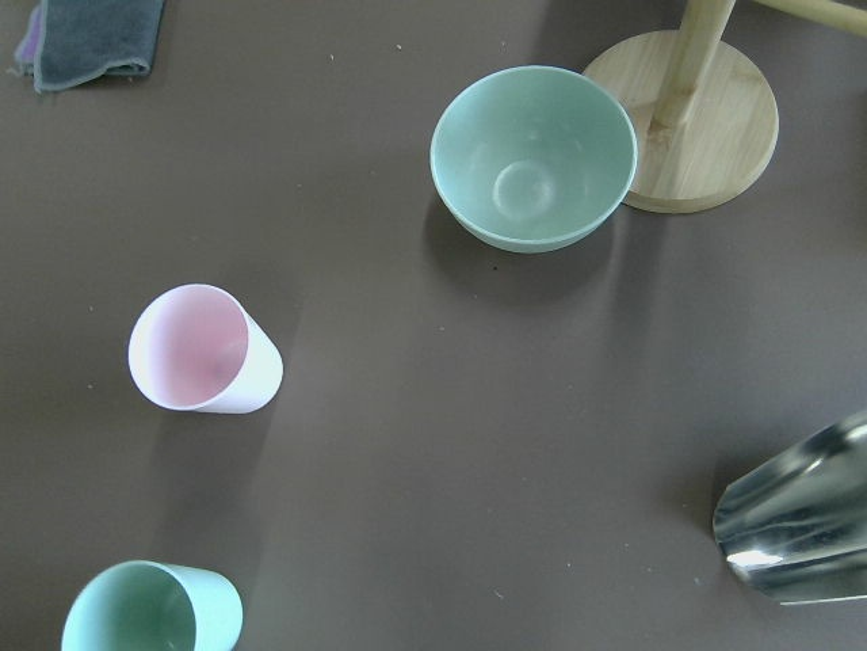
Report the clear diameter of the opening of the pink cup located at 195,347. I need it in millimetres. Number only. 72
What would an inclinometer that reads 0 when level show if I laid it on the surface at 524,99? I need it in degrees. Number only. 65
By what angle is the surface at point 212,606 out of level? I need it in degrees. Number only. 82
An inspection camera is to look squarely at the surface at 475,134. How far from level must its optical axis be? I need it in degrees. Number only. 27
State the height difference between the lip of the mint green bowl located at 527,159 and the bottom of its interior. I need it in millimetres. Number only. 49
